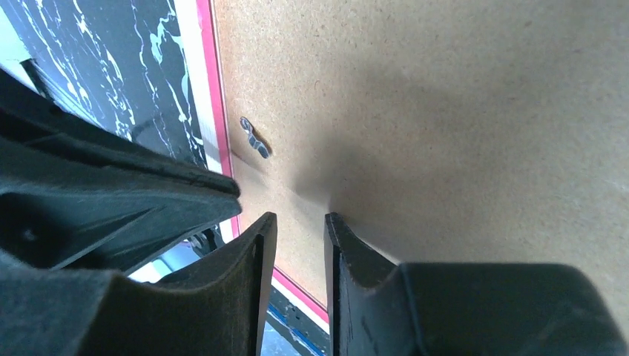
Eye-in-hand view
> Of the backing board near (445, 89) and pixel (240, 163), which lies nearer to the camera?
the backing board near (445, 89)
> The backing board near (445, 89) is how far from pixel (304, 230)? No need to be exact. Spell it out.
eleven centimetres
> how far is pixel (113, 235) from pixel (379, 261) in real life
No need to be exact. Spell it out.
eleven centimetres
